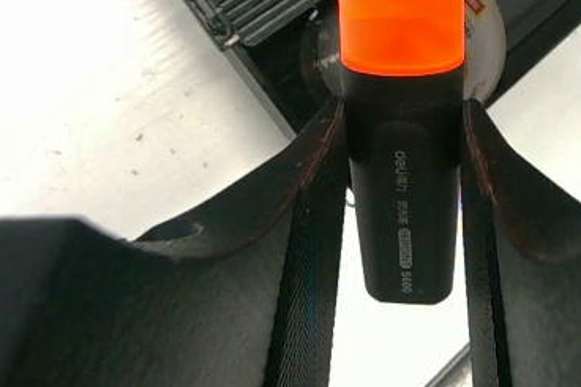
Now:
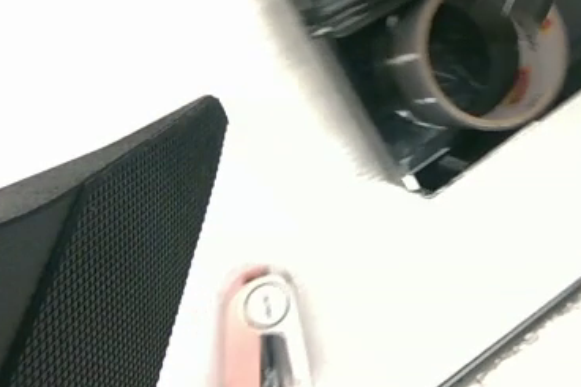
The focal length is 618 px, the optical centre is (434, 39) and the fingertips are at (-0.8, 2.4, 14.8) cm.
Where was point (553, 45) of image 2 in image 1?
[488, 28]
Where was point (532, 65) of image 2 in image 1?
[469, 52]
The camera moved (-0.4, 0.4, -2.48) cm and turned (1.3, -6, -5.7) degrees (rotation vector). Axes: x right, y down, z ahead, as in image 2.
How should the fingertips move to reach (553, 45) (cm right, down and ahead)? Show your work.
Same point in image 1: (488, 28)
Lens distortion: small
Without the rotation = (488, 28) rotated by (-1.3, 6, 5.7) degrees = (554, 51)
Parallax in y = 51 − 45 = 6 px, too small to triangulate
Estimated depth ≈ 33.6 cm
Right of the camera = (x − centre x) × depth ÷ focal length = (553 − 434) × 33.6 ÷ 618 = 6.5 cm
Down from the camera = (y − centre y) × depth ÷ focal length = (45 − 39) × 33.6 ÷ 618 = 0.3 cm
Offset = (right, down, depth) − fingertips = (6.5, 0.3, 33.6) − (-0.8, 2.4, 14.8) = (7.3, -2.1, 18.8) cm
Is that point where the fingertips would close? no
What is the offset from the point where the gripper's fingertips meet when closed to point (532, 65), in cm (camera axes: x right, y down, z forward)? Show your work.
Same point in image 1: (469, 52)
Lens distortion: small
Without the rotation = (469, 52) rotated by (-1.3, 6, 5.7) degrees = (532, 73)
Parallax in y = 73 − 65 = 8 px, too small to triangulate
Estimated depth ≈ 35.5 cm
Right of the camera = (x − centre x) × depth ÷ focal length = (532 − 434) × 35.5 ÷ 618 = 5.6 cm
Down from the camera = (y − centre y) × depth ÷ focal length = (65 − 39) × 35.5 ÷ 618 = 1.5 cm
Offset = (right, down, depth) − fingertips = (5.6, 1.5, 35.5) − (-0.8, 2.4, 14.8) = (6.4, -0.9, 20.7) cm
Is that point where the fingertips would close? no
